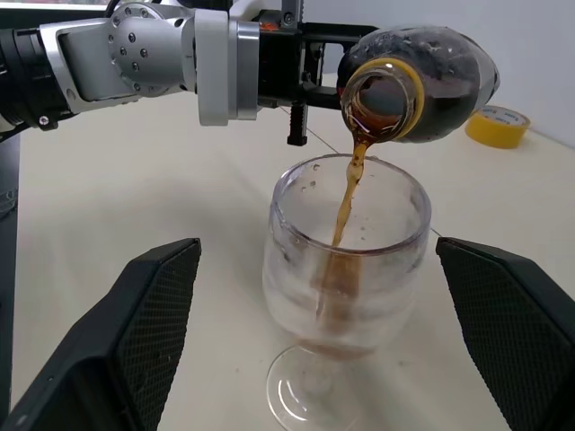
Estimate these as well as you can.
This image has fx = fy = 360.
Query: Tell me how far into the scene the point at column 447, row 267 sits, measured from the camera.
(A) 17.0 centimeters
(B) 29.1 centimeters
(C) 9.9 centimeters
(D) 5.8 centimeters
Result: C
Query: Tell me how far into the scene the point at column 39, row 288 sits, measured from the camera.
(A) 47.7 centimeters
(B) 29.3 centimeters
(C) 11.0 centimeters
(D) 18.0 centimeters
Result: B
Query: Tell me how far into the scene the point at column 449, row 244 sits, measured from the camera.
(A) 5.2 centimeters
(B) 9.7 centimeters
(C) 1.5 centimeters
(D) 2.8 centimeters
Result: B
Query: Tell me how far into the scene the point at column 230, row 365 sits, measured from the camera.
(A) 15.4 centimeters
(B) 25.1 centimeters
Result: B
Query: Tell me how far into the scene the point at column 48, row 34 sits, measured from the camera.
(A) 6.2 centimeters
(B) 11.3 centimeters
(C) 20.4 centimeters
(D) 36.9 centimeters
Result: C
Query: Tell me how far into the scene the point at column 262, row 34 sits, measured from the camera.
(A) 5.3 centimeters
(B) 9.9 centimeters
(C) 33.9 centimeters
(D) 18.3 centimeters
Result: D
